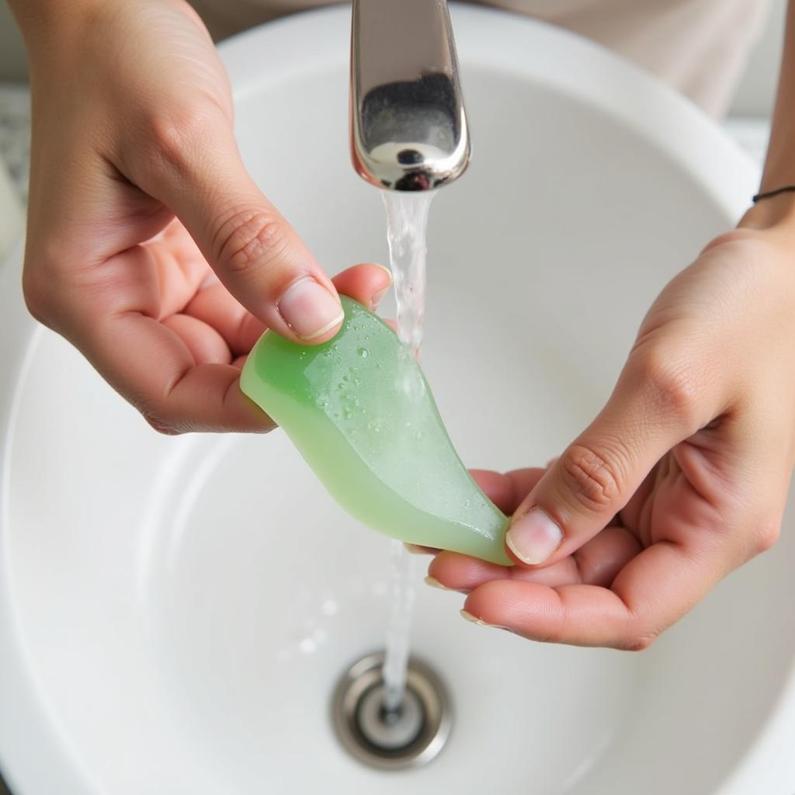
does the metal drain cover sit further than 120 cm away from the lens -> no
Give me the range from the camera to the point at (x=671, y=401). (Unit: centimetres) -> 50.4 cm
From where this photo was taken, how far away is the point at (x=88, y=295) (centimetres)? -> 53.8 cm
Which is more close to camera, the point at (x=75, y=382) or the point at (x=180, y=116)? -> the point at (x=180, y=116)
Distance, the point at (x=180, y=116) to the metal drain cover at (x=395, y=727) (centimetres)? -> 30.6 cm
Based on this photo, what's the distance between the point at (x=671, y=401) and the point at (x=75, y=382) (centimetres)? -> 27.8 cm
